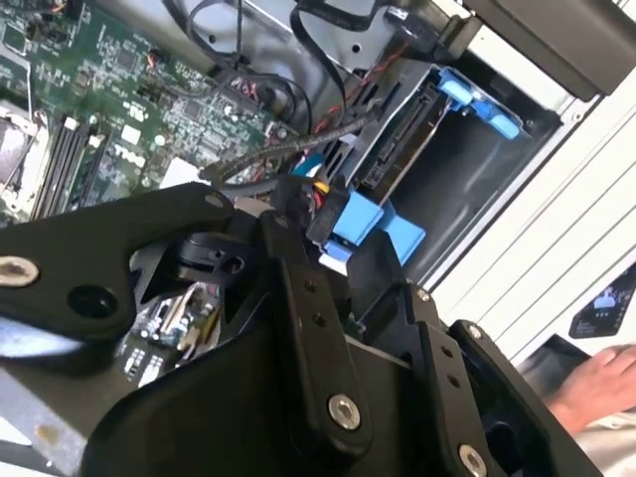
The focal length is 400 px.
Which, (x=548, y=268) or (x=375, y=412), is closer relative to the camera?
(x=375, y=412)

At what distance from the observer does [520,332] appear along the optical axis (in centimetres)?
46.1

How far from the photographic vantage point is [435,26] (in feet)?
0.454

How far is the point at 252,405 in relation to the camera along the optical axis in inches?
2.72

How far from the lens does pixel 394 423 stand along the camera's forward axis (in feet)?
0.261

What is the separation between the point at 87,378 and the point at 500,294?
441 millimetres

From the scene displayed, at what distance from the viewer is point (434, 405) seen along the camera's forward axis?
0.080 m

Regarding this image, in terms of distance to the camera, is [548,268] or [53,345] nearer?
[53,345]

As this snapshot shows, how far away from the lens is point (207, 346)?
15.55 inches

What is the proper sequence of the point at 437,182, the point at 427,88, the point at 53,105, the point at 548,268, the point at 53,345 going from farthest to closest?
the point at 548,268 → the point at 53,105 → the point at 437,182 → the point at 427,88 → the point at 53,345

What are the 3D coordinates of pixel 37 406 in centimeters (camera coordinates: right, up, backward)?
(-4.3, -2.6, -6.1)

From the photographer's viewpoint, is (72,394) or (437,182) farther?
(437,182)

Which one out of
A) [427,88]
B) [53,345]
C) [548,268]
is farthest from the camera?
[548,268]

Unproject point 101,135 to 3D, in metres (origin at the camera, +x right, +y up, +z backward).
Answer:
(-0.176, 0.083, -0.320)

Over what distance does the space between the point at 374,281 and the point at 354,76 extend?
0.521 feet

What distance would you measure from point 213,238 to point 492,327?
43.6cm

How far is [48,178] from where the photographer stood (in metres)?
0.331

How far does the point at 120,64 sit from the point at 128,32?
0.024 meters

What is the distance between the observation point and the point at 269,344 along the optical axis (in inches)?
3.28

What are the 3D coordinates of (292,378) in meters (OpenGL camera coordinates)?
(-0.004, -0.026, -0.073)

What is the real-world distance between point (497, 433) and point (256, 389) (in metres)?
0.065

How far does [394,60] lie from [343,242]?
113 mm

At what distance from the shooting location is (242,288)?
112 mm
